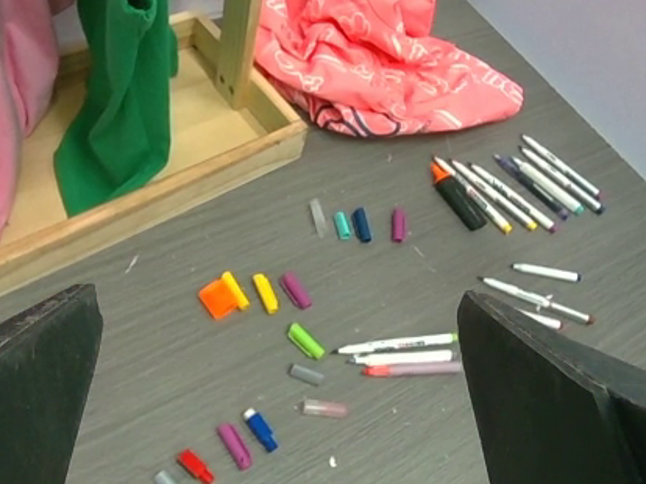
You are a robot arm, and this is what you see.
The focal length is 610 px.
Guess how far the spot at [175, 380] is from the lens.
0.55 meters
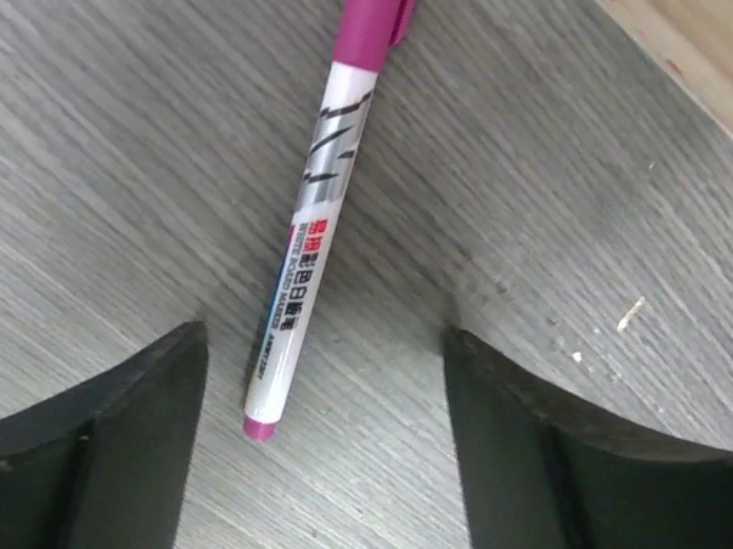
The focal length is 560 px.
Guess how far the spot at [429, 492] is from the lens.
0.18 meters
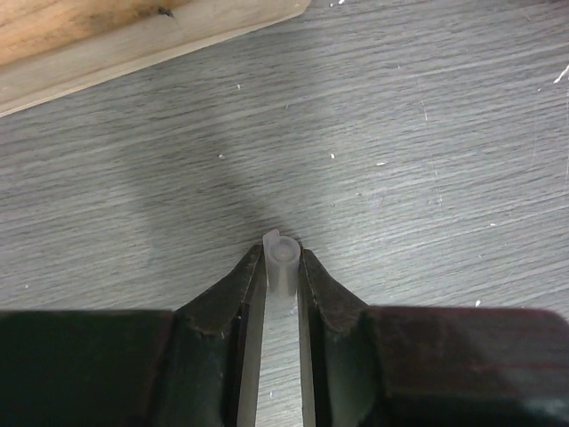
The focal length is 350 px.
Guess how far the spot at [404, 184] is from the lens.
0.15 meters
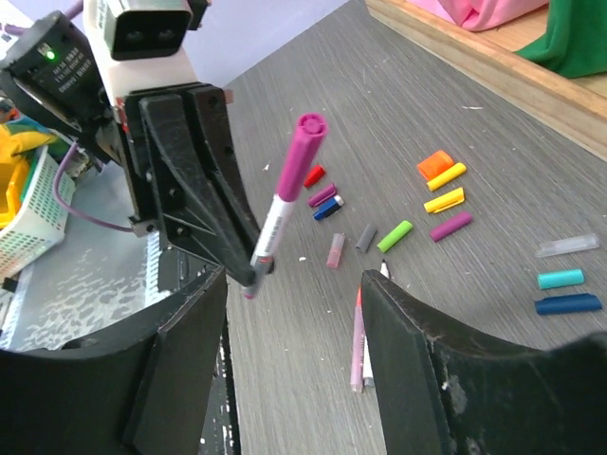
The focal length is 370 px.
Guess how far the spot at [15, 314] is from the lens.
0.72 meters
